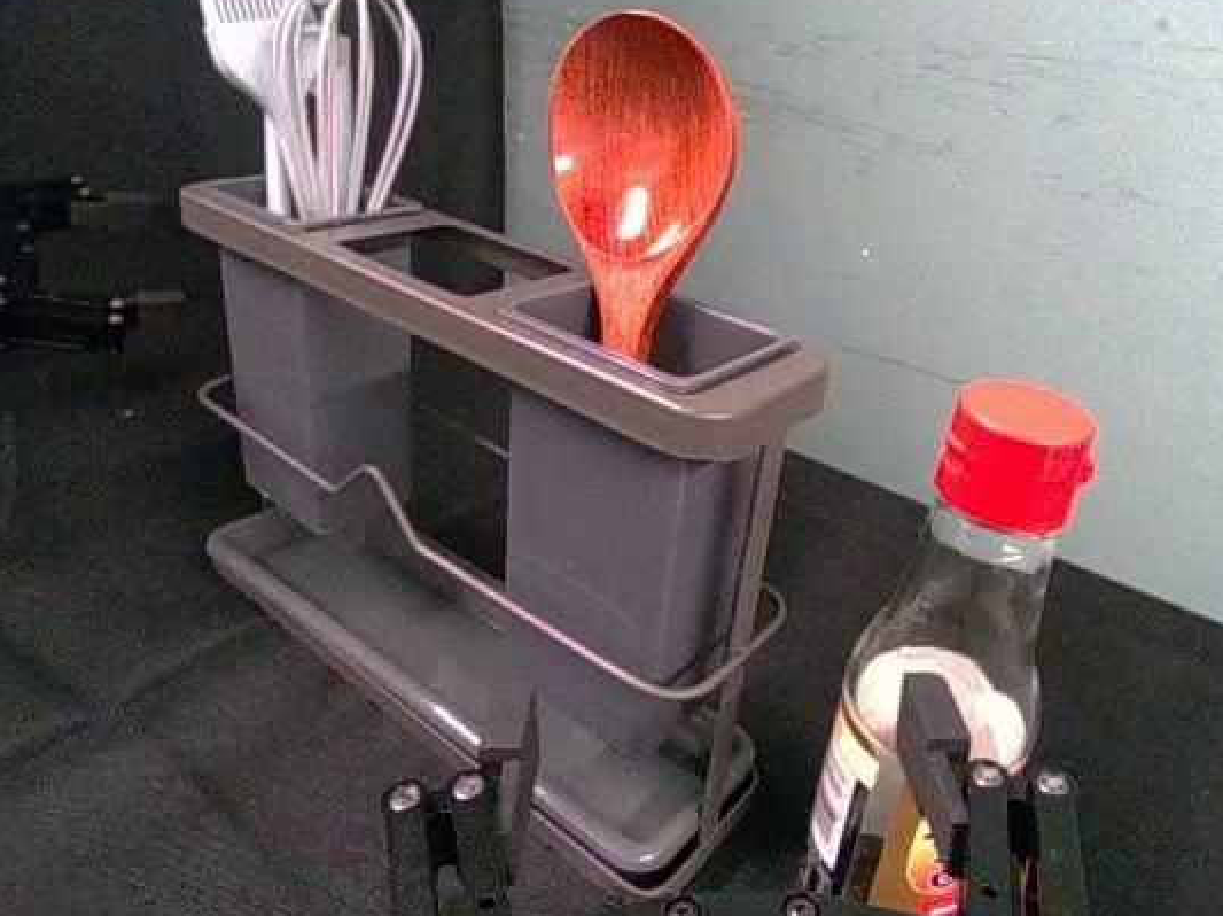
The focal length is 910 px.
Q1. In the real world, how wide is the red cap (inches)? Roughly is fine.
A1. about 1 in

